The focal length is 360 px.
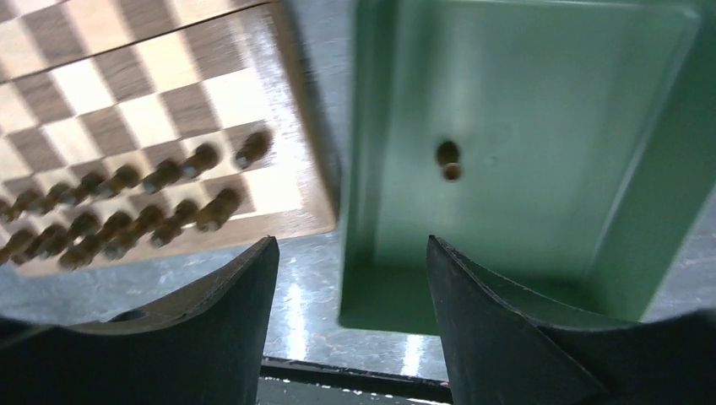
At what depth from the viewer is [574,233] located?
0.26 m

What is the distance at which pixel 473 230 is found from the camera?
0.875 ft

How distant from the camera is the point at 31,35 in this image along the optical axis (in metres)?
0.21

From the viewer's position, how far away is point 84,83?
21.9cm

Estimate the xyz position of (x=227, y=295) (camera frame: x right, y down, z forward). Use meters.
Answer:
(-0.033, 0.024, 0.092)

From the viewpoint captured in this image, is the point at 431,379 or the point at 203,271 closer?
the point at 203,271

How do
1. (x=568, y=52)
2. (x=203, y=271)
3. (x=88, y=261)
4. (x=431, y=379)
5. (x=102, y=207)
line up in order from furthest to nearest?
(x=431, y=379) > (x=203, y=271) > (x=102, y=207) > (x=88, y=261) > (x=568, y=52)

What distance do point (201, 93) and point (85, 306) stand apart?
0.925ft

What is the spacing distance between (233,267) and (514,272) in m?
0.24

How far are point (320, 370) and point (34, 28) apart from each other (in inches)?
13.61

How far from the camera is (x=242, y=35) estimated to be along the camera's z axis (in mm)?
196

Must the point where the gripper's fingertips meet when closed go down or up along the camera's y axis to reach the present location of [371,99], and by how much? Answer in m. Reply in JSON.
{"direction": "up", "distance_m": 0.083}

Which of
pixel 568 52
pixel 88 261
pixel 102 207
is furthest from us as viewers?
pixel 102 207

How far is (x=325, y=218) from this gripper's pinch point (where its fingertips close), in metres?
0.10

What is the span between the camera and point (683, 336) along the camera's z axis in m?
0.04

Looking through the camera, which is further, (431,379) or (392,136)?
(431,379)

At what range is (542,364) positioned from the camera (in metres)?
0.06

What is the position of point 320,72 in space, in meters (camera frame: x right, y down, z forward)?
(-0.022, -0.081, 0.226)

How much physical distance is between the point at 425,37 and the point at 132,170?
0.684 ft

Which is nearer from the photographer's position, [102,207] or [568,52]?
[568,52]

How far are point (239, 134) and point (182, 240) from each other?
10.2 centimetres

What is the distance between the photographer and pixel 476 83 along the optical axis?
21.8 cm

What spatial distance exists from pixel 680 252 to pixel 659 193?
3.6 cm

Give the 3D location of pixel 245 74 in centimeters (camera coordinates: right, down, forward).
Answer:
(-6.3, -7.3, 20.6)

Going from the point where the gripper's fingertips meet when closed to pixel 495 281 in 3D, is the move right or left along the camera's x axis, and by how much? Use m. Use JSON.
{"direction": "right", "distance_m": 0.039}

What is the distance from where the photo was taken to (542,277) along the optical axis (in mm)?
278

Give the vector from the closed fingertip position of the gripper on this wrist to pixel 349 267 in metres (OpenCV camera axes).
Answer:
(-0.003, 0.029, 0.114)
